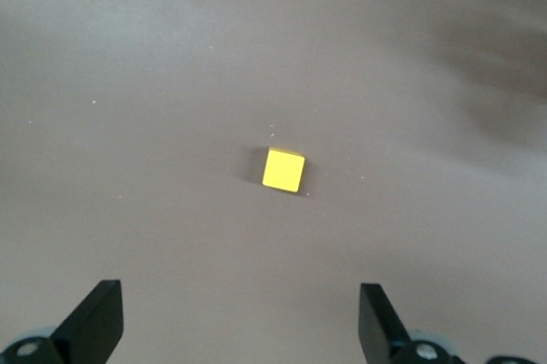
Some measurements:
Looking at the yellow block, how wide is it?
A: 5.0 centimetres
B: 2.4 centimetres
A
